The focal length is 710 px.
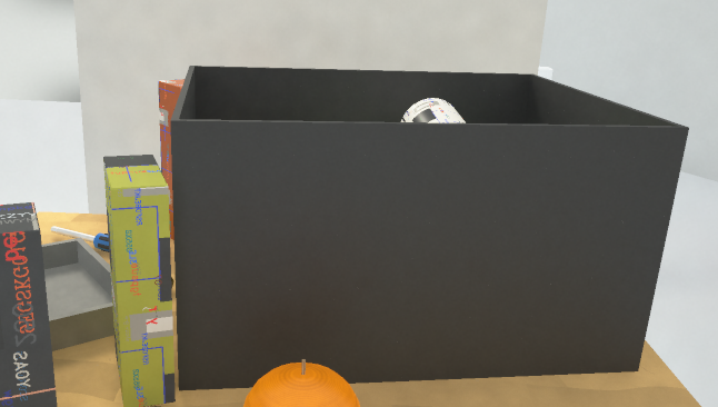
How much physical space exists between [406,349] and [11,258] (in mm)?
311

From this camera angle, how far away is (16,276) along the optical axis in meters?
0.437

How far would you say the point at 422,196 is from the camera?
54.6cm

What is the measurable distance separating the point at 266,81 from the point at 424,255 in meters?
0.327

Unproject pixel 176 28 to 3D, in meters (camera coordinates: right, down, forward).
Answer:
(-0.284, -0.272, 1.090)

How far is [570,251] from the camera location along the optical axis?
1.918ft

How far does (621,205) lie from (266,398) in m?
0.327

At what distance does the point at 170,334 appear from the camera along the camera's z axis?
0.526 meters

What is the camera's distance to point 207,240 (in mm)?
525

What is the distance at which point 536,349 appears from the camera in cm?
60.9

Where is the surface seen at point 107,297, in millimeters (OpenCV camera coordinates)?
(-255, 95, 703)

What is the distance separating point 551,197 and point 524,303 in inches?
3.65

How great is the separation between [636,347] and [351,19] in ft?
2.208

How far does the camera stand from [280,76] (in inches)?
31.06

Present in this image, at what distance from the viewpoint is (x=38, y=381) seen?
1.522 feet

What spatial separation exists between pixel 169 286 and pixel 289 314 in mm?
98

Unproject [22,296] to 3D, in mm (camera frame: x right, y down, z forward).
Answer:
(-215, 59, 443)

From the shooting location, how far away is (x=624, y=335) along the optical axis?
2.035 ft
